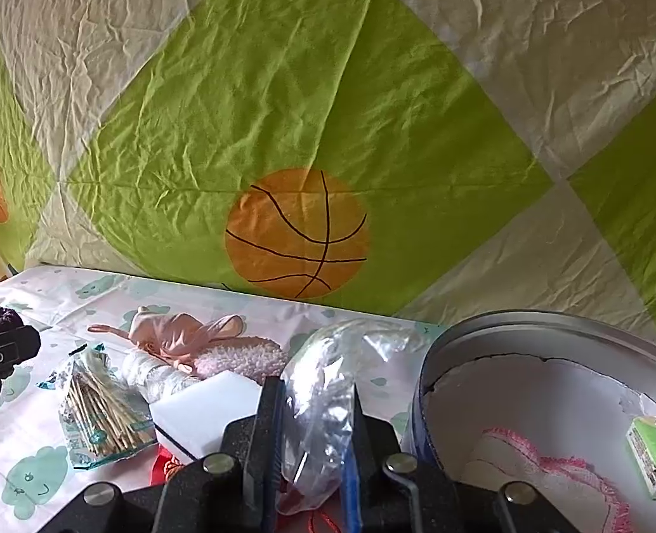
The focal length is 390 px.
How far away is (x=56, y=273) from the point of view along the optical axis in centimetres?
48.4

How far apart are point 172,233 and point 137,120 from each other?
0.436 feet

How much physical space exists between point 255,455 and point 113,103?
423 millimetres

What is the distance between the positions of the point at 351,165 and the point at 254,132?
0.095 metres

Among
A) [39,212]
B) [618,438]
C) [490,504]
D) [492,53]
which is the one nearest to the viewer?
[490,504]

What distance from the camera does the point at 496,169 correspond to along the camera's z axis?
1.061ft

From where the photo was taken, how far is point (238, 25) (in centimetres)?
31.1

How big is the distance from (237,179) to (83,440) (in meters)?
0.269

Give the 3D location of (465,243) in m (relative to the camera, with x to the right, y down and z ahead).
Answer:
(0.136, -0.023, 0.369)

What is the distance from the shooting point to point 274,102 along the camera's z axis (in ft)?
1.090

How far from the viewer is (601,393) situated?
27.7cm

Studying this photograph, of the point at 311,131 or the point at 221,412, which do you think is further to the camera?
the point at 311,131

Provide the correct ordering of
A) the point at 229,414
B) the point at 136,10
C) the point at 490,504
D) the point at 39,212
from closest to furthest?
the point at 490,504 → the point at 229,414 → the point at 136,10 → the point at 39,212

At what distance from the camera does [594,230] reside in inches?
13.30

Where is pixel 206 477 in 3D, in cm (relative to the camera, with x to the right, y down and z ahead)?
(-2.5, 4.4, 7.0)

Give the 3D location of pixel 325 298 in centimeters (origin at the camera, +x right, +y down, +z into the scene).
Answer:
(-0.2, 3.5, 42.9)

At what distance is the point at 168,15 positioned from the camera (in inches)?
12.44

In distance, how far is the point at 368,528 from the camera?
63mm

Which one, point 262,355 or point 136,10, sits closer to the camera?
point 262,355

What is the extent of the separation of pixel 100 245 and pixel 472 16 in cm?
49.8

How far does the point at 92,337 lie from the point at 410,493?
37.3 cm

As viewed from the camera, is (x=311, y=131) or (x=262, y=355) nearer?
(x=262, y=355)

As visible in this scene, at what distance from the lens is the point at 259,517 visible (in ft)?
0.215
